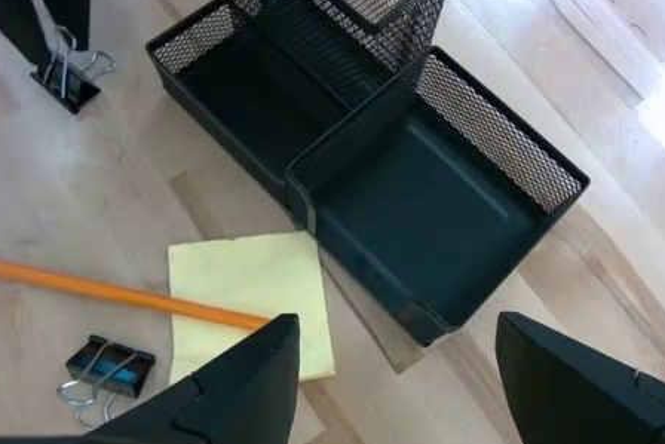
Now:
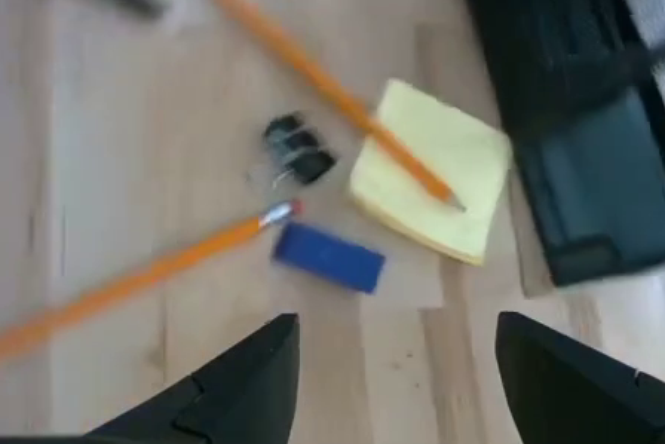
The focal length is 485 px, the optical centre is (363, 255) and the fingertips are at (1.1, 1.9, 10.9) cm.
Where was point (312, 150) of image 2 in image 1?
[126, 362]
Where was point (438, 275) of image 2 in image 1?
[308, 404]
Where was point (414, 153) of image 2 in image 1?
[224, 305]
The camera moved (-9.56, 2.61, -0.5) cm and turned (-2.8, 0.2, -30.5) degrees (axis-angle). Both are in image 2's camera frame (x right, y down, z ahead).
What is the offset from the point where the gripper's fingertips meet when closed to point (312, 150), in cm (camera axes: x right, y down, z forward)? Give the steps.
Match in image 1: (126, 362)
Lens distortion: small
Without the rotation = (126, 362) rotated by (2.8, -0.2, 30.5) degrees = (109, 204)
Shift in x = 109 - 312 = -203 px
Pixels from centre = 109 - 363 = -254 px
Depth = (focal length * move right - pixels from centre * move ahead) / shift = (485 * (-9.56) - (-254) * (-0.5)) / (-203) = (-4636.6 - 127) / (-203) = -4763.6 / (-203) = 23.5 cm
Right of the camera = (x - centre x) * depth / focal length = (312 - 363) * 23.5 / 485 = -2.5 cm
Down from the camera = (y - centre y) * depth / focal length = (150 - 255) * 23.5 / 485 = -5.1 cm
Offset = (right, down, depth) - fingertips = (-2.5, -5.1, 23.5) - (1.1, 1.9, 10.9) = (-3.6, -7.0, 12.6) cm
Is that point where the fingertips would close? no
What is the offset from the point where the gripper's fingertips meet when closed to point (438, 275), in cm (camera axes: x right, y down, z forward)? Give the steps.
Match in image 1: (308, 404)
Lens distortion: small
Without the rotation = (308, 404) rotated by (2.8, -0.2, 30.5) degrees = (246, 331)
Shift in x = 246 - 438 = -192 px
Pixels from centre = 246 - 363 = -117 px
Depth = (focal length * move right - pixels from centre * move ahead) / shift = (485 * (-9.56) - (-117) * (-0.5)) / (-192) = (-4636.6 - 58.5) / (-192) = -4695.1 / (-192) = 24.5 cm
Right of the camera = (x - centre x) * depth / focal length = (438 - 363) * 24.5 / 485 = 3.8 cm
Down from the camera = (y - centre y) * depth / focal length = (275 - 255) * 24.5 / 485 = 1.0 cm
Offset = (right, down, depth) - fingertips = (3.8, 1.0, 24.5) - (1.1, 1.9, 10.9) = (2.7, -0.9, 13.6) cm
Is that point where the fingertips would close? no
